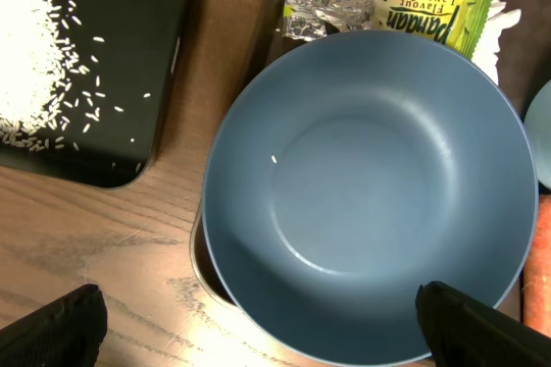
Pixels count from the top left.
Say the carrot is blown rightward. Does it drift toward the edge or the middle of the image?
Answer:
The edge
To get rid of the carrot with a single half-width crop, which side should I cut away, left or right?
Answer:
Right
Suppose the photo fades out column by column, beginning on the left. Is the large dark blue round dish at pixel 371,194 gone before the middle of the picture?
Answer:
No
